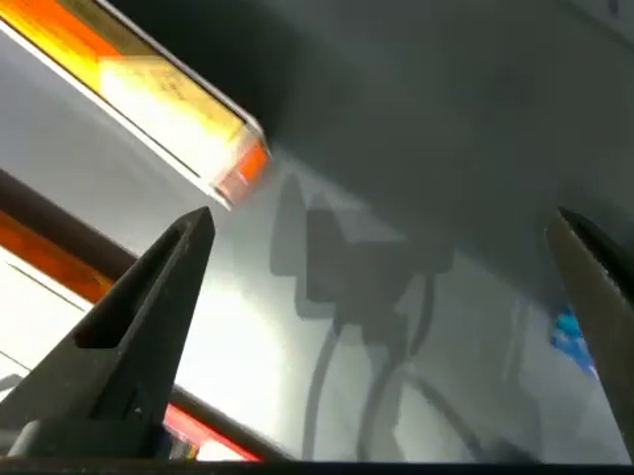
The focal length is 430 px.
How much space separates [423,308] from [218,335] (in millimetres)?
110

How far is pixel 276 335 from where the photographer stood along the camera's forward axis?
0.231 metres

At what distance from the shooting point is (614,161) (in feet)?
0.758

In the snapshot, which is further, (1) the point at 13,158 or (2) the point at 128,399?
(1) the point at 13,158

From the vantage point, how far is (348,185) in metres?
0.232

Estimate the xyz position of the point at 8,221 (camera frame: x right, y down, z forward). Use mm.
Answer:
(-137, -7, 201)

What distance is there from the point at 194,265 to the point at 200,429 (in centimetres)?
14.5

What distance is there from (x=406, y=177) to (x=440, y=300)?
70 millimetres

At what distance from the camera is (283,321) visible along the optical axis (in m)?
0.231

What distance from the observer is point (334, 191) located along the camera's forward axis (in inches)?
9.12

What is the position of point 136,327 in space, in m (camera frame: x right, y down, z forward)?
(-0.033, 0.017, 0.081)

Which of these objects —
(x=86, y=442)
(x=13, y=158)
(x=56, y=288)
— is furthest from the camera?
(x=13, y=158)

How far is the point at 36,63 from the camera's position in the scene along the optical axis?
0.227 meters

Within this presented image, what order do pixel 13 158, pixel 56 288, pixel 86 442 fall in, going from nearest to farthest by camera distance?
pixel 86 442, pixel 56 288, pixel 13 158

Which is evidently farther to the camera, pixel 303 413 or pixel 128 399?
pixel 303 413

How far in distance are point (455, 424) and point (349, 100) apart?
0.185 meters

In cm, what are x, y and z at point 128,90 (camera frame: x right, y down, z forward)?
(-7.7, -6.1, 18.3)

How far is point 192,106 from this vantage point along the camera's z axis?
17.8 centimetres

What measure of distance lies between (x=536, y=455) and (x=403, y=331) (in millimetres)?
100

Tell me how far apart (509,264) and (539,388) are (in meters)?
0.073

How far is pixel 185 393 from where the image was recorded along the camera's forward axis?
22.5 cm

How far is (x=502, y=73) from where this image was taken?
22.8 centimetres
